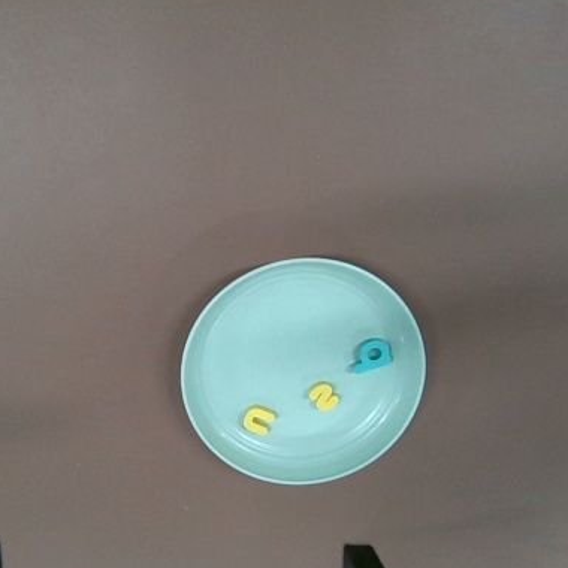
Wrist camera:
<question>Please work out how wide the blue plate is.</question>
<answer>19.7 centimetres</answer>
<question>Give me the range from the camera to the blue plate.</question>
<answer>47.8 centimetres</answer>
